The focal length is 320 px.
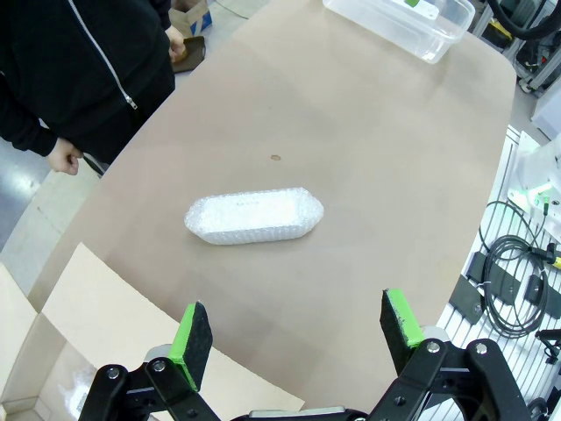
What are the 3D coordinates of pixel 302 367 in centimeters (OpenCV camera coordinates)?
(3.3, 21.9, 41.6)

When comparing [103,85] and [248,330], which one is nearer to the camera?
[248,330]

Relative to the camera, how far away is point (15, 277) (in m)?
1.284

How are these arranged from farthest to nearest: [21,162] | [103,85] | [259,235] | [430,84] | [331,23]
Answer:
[21,162] → [331,23] → [430,84] → [103,85] → [259,235]

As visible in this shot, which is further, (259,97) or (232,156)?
(259,97)

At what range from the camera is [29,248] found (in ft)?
4.384

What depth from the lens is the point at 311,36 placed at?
584 millimetres

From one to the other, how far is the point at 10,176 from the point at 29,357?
1.785m

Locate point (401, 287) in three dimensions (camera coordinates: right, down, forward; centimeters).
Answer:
(18.3, 11.2, 44.6)

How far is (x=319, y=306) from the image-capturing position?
44.0 centimetres

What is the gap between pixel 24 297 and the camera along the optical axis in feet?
1.098

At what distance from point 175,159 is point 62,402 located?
47.8cm

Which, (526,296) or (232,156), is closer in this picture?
(232,156)

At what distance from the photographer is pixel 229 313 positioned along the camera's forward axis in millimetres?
437

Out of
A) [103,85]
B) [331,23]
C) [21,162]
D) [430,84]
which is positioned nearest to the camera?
[103,85]

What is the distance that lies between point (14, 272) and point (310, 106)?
1.780 metres

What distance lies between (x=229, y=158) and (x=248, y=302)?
229mm

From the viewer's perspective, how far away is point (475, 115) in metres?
0.534

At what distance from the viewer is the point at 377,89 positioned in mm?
544

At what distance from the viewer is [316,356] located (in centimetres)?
42.0

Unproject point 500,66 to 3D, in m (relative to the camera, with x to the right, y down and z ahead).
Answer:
(0.543, -0.360, 0.581)

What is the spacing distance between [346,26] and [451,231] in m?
0.473

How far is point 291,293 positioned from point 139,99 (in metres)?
0.486
